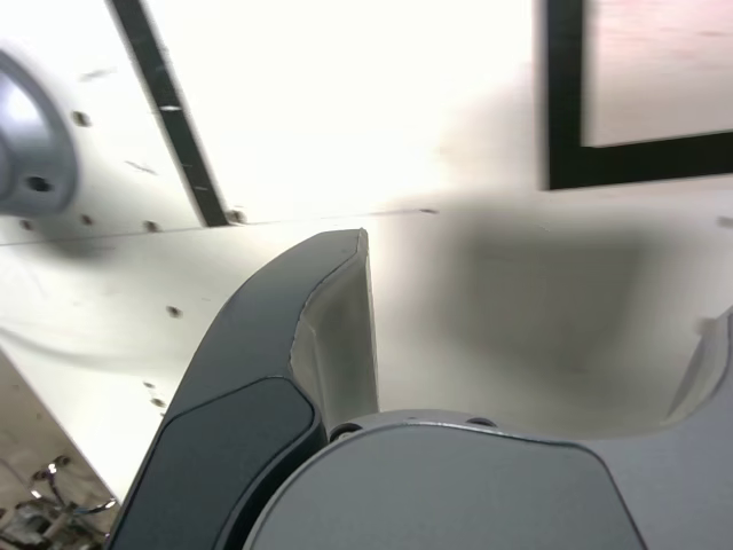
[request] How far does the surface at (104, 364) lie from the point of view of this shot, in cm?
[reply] 37.8
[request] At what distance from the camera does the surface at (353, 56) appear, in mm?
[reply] 194
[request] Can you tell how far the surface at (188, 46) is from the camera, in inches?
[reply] 8.3
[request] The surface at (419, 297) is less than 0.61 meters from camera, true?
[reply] Yes
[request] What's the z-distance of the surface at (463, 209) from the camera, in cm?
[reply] 21.7
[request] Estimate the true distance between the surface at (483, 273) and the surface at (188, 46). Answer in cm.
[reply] 18.3
